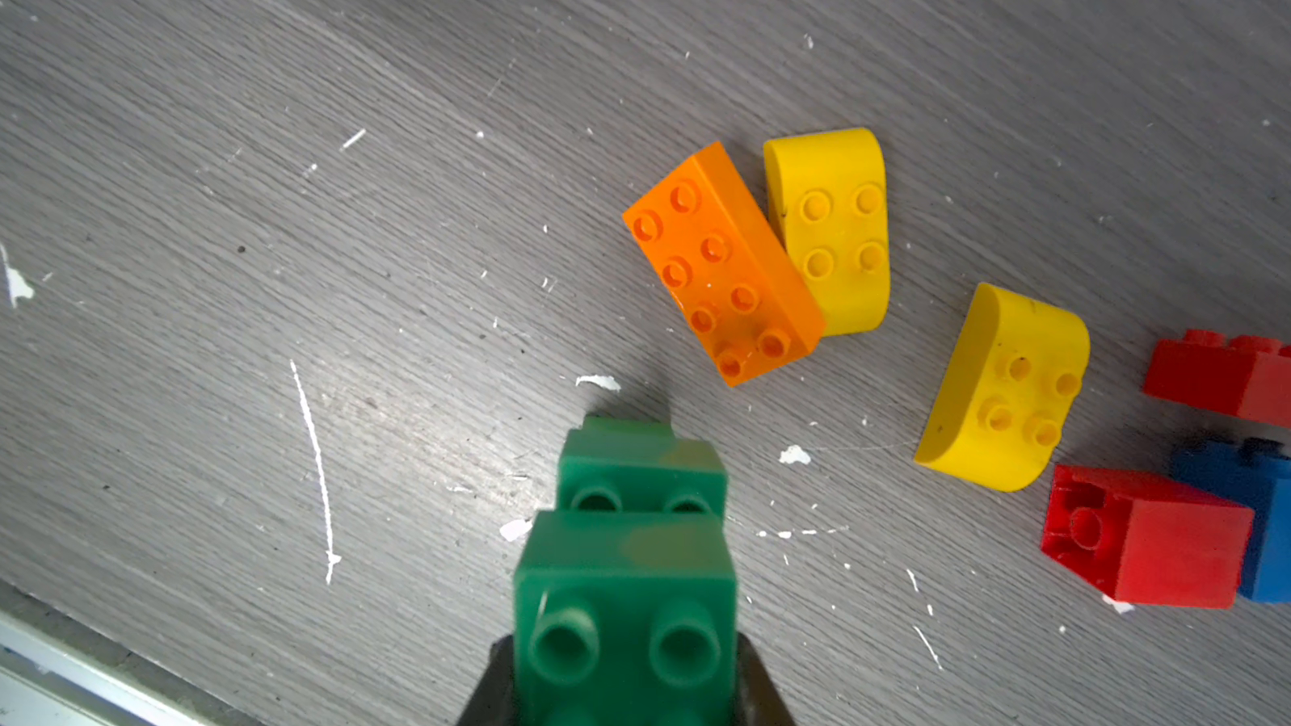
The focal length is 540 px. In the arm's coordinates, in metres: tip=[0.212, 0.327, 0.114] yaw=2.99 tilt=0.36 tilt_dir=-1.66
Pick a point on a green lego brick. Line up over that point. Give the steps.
Green lego brick: at (628, 582)
Going straight down, the gripper lands at: (633, 660)
Gap right in the picture ≈ -0.001 m
Gap up in the picture ≈ 0.021 m
Picture right, in the arm's axes = (cos(yaw), sin(yaw)) = (cos(2.99), sin(2.99)) = (-0.989, 0.151)
Picture up, in the arm's axes = (-sin(yaw), cos(yaw)) = (-0.151, -0.989)
Move = gap right * picture right + gap up * picture up = -0.001 * (-0.989, 0.151) + 0.021 * (-0.151, -0.989) = (-0.002, -0.021) m
New position = tip + move = (0.212, 0.327) + (-0.002, -0.021) = (0.210, 0.306) m
Length of the move = sqrt((-0.002)^2 + (-0.021)^2) = 0.021 m
Already lined up (within 0.02 m)? 0.021 >= 0.02, so no
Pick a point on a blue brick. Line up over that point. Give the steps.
Blue brick: at (1225, 468)
Going straight down, the gripper lands at: (633, 660)
Gap right in the picture ≈ 0.193 m
Gap up in the picture ≈ 0.007 m
Picture right, in the arm's axes = (cos(yaw), sin(yaw)) = (cos(2.99), sin(2.99)) = (-0.989, 0.151)
Picture up, in the arm's axes = (-sin(yaw), cos(yaw)) = (-0.151, -0.989)
Move = gap right * picture right + gap up * picture up = 0.193 * (-0.989, 0.151) + 0.007 * (-0.151, -0.989) = (-0.192, 0.022) m
New position = tip + move = (0.212, 0.327) + (-0.192, 0.022) = (0.020, 0.349) m
Length of the move = sqrt((-0.192)^2 + 0.022^2) = 0.193 m
Already lined up (within 0.02 m)? 0.193 >= 0.02, so no
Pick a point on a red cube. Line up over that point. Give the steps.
Red cube: at (1150, 539)
Going straight down, the gripper lands at: (633, 660)
Gap right in the picture ≈ 0.158 m
Gap up in the picture ≈ -0.010 m, after correcting for the viewing angle (in raw pixels, the point is above the landing spot)
Picture right, in the arm's axes = (cos(yaw), sin(yaw)) = (cos(2.99), sin(2.99)) = (-0.989, 0.151)
Picture up, in the arm's axes = (-sin(yaw), cos(yaw)) = (-0.151, -0.989)
Move = gap right * picture right + gap up * picture up = 0.158 * (-0.989, 0.151) + (-0.010) * (-0.151, -0.989) = (-0.155, 0.034) m
New position = tip + move = (0.212, 0.327) + (-0.155, 0.034) = (0.057, 0.361) m
Length of the move = sqrt((-0.155)^2 + 0.034^2) = 0.159 m
Already lined up (within 0.02 m)? 0.159 >= 0.02, so no
